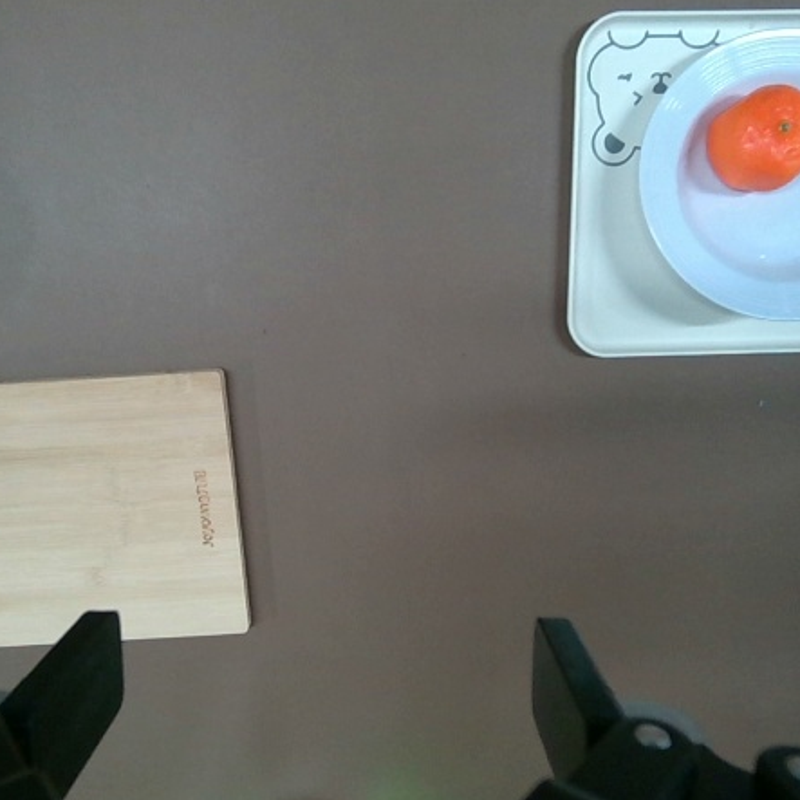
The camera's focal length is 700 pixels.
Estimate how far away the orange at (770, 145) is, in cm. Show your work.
Actual size ≈ 6.8 cm
Endpoints: (741, 101), (792, 178)
Size in pixels = √((792 - 741)² + (178 - 101)²) = 92 px
Depth = focal length × actual size / size in pixels = 700 × 6.8 / 92 = 51.7 cm
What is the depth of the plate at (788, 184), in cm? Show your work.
Actual size ≈ 22.5 cm
Endpoints: (788, 29), (788, 318)
Size in pixels = 318 - 29 = 289 px
Depth = focal length × actual size / size in pixels = 700 × 22.5 / 289 = 54.5 cm
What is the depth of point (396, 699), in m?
0.655
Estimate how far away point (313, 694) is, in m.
0.652
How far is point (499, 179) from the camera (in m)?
0.558
